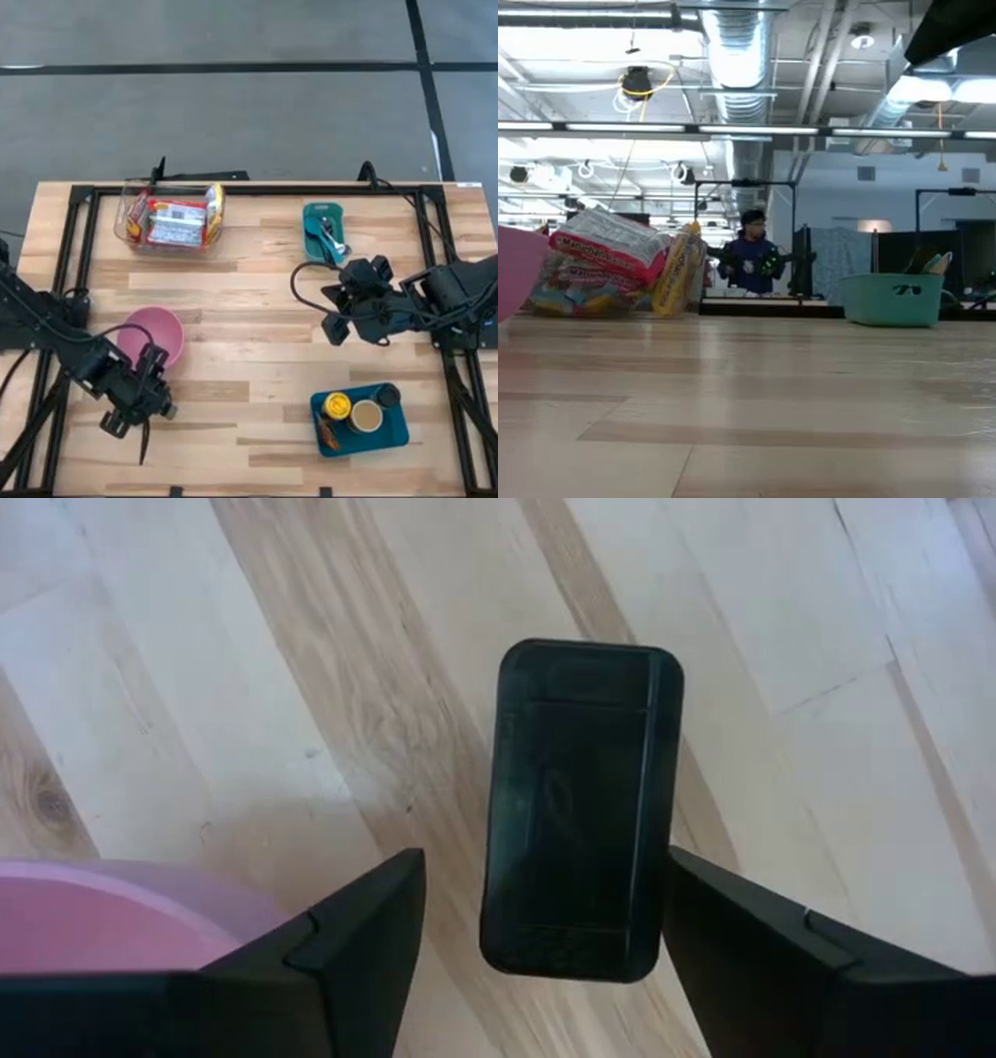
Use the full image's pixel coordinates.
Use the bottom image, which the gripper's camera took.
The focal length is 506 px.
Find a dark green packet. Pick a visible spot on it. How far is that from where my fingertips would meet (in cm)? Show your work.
Where the fingertips would meet: pixel (547, 870), depth ~ 11.0 cm
Dark green packet: pixel (579, 811), depth ~ 8.3 cm
Forward = object depth - fingertip depth = 8.3 - 11.0 = -2.7 cm
Right of the fingertips ~ 0.3 cm
Down from the fingertips ~ -1.4 cm
Distance = sqrt(forward**2 + right**2 + down**2) = sqrt((-2.7)**2 + 0.3**2 + (-1.4)**2) = 3.1 cm
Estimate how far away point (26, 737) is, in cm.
17.0
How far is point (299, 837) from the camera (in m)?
0.168
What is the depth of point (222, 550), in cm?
16.5
